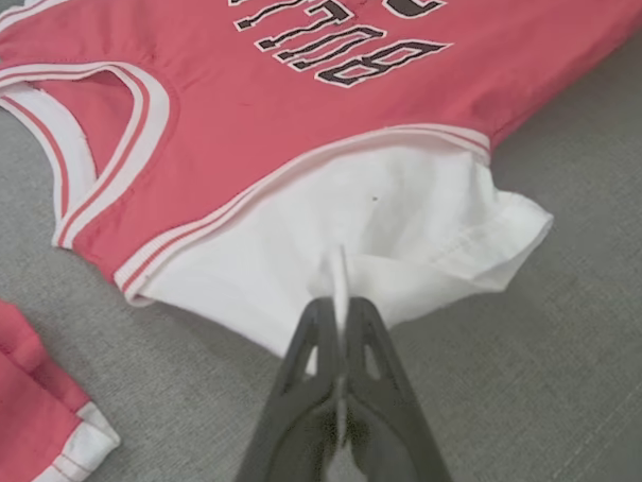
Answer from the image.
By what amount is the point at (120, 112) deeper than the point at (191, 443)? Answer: 3.8 inches
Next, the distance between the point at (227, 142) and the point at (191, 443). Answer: 5.4 inches
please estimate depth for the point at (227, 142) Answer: 10.0 inches
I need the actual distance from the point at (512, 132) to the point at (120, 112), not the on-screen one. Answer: 8.2 inches
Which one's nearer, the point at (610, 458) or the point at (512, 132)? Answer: the point at (610, 458)
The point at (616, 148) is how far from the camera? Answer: 10.3 inches
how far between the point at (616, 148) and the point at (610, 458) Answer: 6.0 inches
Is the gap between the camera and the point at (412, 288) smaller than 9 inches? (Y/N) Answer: Y
